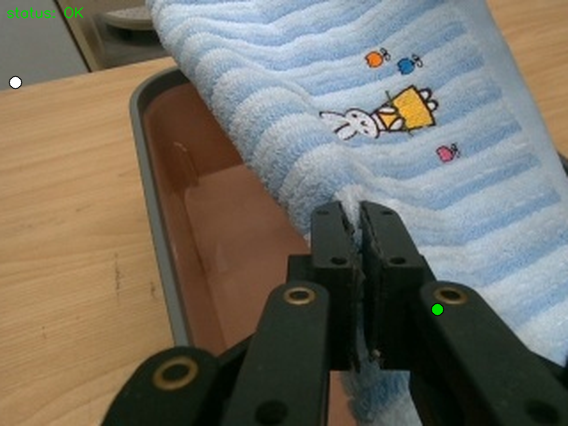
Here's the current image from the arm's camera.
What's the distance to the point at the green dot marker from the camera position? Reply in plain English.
The range from the camera to the point at the green dot marker is 6.5cm.
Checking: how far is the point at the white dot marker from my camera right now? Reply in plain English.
Looking through the camera, the point at the white dot marker is about 121.6cm away.
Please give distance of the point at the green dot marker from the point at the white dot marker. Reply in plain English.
The straight-line distance between the point at the green dot marker and the point at the white dot marker is 148.1cm.
